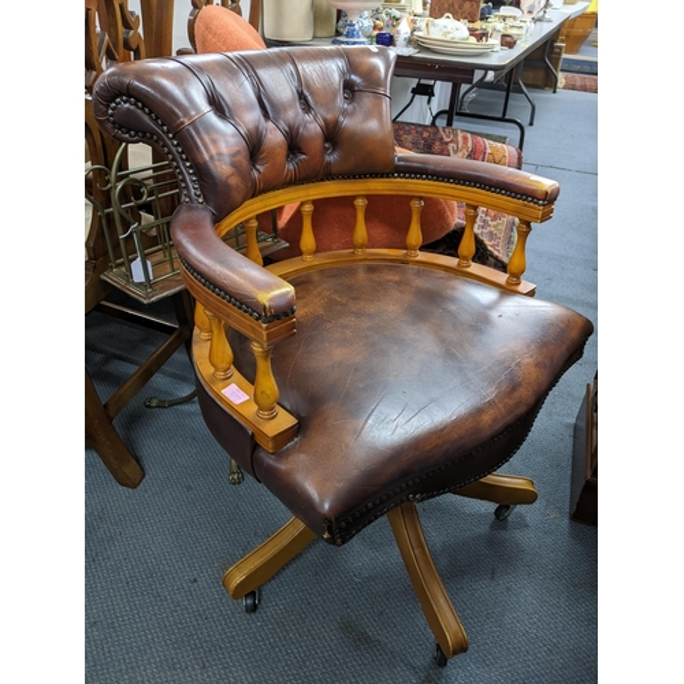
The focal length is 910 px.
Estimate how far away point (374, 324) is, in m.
1.356
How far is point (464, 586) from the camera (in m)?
1.529
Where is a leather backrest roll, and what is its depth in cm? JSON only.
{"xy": [255, 115], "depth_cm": 137.4}
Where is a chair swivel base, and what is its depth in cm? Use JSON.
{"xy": [409, 553], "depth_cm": 143.3}
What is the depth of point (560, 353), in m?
1.352
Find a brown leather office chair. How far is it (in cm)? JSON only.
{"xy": [357, 315], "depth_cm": 137.7}
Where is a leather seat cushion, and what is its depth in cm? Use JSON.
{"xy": [402, 389], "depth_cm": 124.3}
